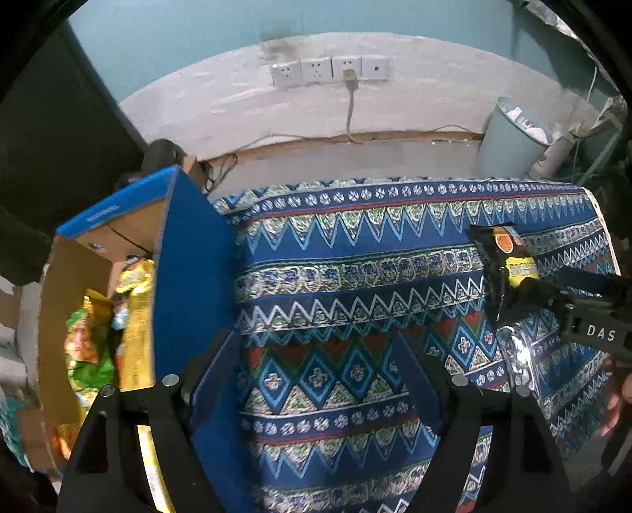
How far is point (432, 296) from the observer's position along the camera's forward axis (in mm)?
214

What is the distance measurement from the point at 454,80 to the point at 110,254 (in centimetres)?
97.7

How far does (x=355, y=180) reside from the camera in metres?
0.243

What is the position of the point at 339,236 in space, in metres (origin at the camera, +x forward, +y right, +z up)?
(0.232, 0.024, 0.029)

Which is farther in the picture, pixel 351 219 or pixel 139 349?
pixel 351 219

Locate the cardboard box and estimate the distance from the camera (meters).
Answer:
(190, 268), 0.151 meters

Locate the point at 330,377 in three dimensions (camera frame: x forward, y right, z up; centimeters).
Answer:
(18.6, 1.3, -9.2)

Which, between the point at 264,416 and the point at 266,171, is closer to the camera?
the point at 264,416

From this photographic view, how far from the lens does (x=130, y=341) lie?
0.140m

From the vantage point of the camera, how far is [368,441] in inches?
6.48

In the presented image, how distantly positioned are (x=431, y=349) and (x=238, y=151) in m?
0.867

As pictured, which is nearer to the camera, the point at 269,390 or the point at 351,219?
the point at 269,390

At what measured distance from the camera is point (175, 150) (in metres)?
0.681

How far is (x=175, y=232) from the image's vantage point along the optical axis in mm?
138

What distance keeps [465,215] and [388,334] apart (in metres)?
0.158

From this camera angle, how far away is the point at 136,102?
1.565ft

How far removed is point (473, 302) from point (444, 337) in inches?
2.02

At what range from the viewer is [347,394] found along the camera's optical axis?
181 millimetres
